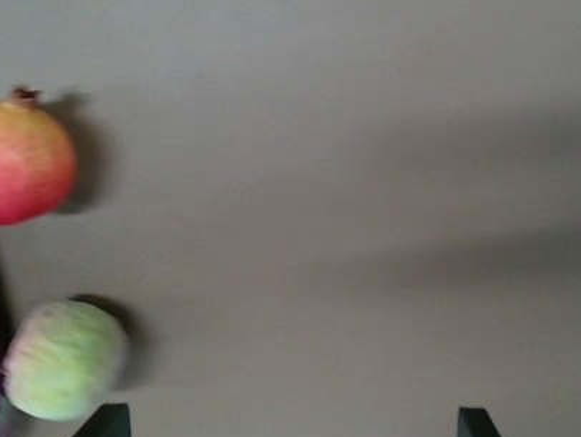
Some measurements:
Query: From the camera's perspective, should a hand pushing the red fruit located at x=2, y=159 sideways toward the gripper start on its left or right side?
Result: Left
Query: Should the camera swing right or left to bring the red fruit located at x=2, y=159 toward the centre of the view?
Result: Left
